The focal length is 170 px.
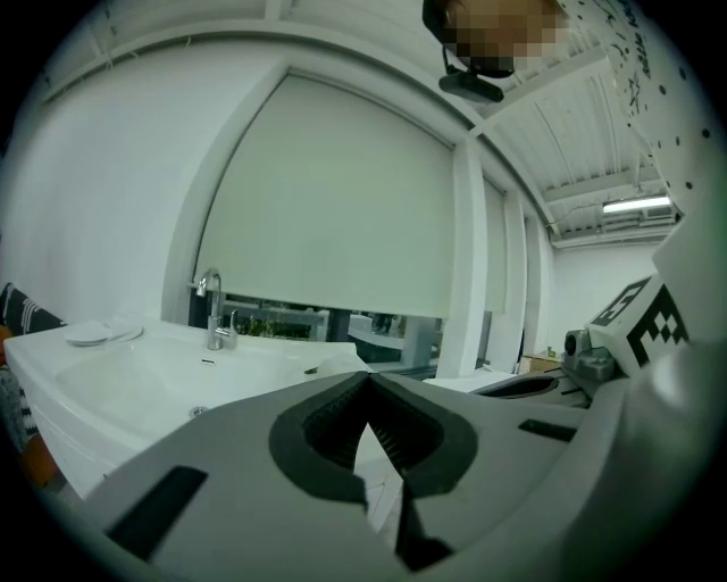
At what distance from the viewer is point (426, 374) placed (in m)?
1.318

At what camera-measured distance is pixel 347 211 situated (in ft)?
2.764

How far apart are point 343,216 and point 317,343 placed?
62.8 centimetres

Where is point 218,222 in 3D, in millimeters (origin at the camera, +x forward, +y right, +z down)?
(599, -659, -316)

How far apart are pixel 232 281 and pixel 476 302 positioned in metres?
1.432

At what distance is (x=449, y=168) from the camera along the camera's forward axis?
46.11 inches

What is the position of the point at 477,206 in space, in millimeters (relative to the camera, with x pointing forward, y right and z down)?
(1098, 859, -662)

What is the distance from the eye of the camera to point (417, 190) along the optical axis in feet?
3.371

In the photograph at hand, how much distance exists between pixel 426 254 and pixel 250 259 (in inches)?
39.07

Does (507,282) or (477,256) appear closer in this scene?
(477,256)

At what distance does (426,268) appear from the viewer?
3.496 ft

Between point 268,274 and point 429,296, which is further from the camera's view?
point 429,296

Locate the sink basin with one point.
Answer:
(135, 382)

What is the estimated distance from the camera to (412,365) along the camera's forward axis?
4.564ft

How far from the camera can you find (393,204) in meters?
0.954

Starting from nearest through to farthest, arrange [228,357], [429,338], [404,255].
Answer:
1. [228,357]
2. [404,255]
3. [429,338]

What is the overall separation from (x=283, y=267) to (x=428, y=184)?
1.111m

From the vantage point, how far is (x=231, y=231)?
627 mm
